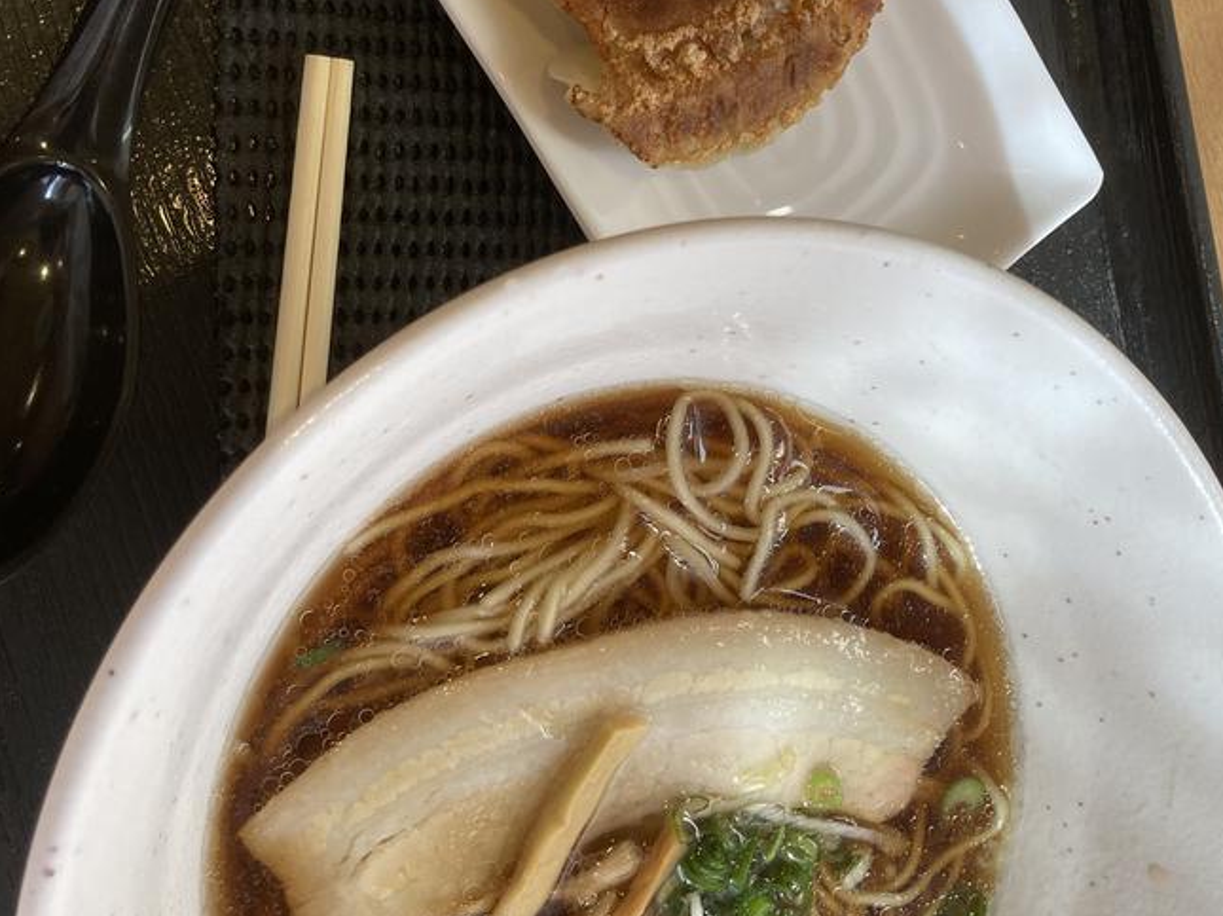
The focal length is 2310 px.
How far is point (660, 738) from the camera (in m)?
0.476
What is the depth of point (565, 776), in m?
0.469
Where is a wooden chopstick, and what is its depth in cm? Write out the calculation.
Position in the image: (313, 238)
Edges: (285, 420), (328, 55)
Span in pixels = sqrt((328 - 285)**2 + (420 - 55)**2) = 368 px
Actual span ~ 7.5 cm
Depth = focal length * actual span / span in pixels = 2310 * 7.5 / 368 = 47.1 cm
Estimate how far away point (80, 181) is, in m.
0.458
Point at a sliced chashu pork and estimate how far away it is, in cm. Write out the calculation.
Position in the image: (528, 721)
Edges: (260, 860), (952, 666)
Span in pixels = sqrt((952 - 260)**2 + (860 - 666)**2) = 719 px
Actual span ~ 14.6 cm
Depth = focal length * actual span / span in pixels = 2310 * 14.6 / 719 = 46.9 cm
